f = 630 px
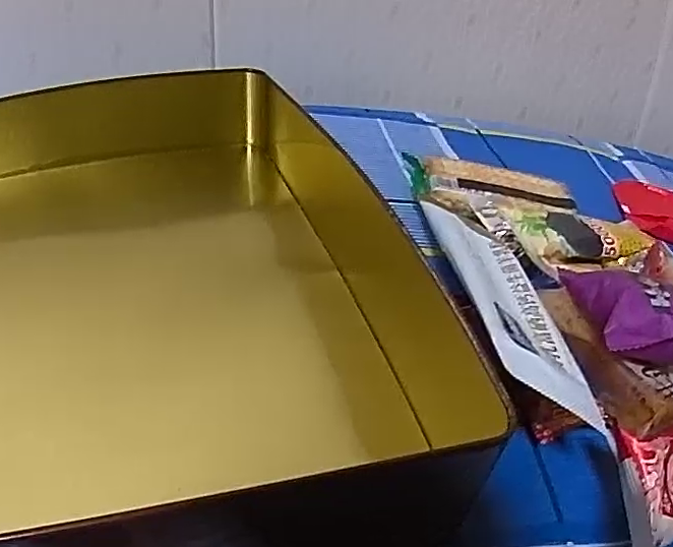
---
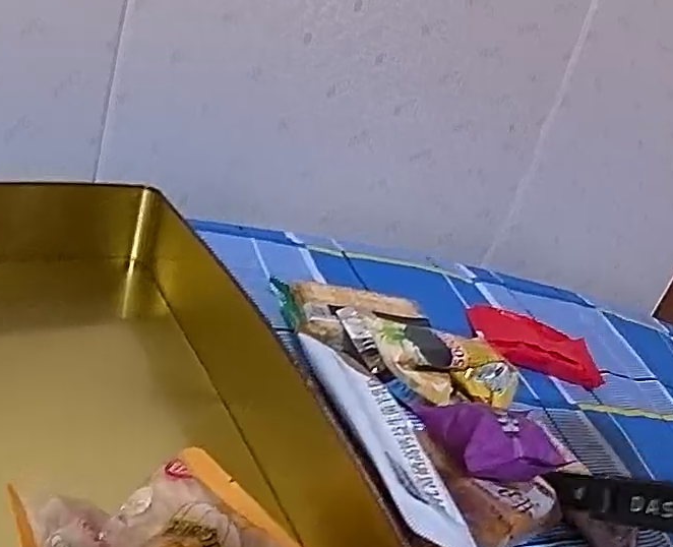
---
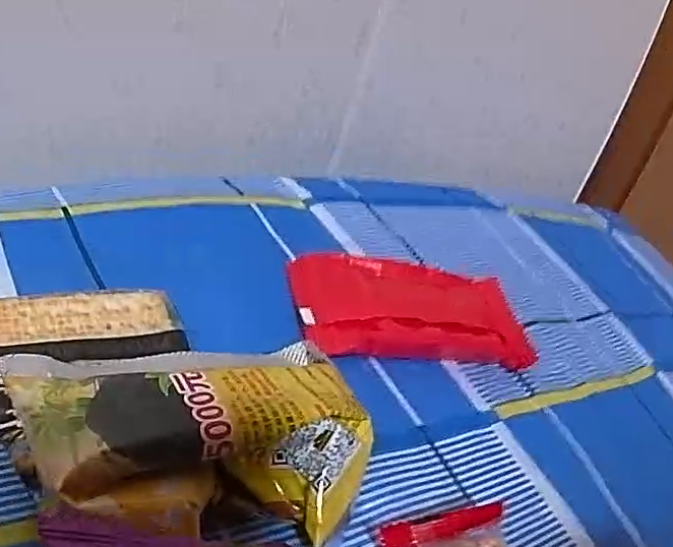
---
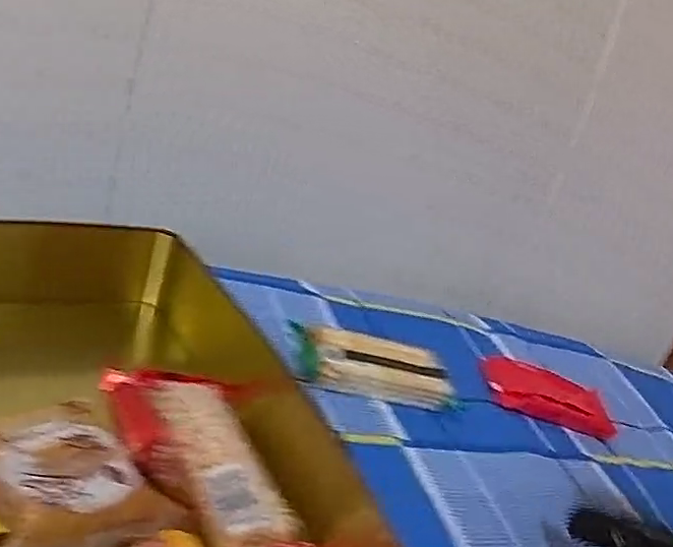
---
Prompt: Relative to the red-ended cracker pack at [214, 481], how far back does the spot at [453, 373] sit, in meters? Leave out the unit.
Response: 0.22

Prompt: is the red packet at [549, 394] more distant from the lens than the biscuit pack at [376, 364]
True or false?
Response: True.

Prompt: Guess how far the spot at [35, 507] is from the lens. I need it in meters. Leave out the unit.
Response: 0.17

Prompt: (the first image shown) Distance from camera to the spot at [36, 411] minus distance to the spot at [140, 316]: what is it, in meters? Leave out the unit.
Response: -0.05

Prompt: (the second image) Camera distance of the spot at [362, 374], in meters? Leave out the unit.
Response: 0.31

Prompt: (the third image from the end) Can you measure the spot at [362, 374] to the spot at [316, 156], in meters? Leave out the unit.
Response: 0.25

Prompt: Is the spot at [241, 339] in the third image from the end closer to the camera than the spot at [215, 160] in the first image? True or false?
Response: True.

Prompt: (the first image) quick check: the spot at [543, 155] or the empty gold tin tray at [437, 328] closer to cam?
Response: empty gold tin tray at [437, 328]

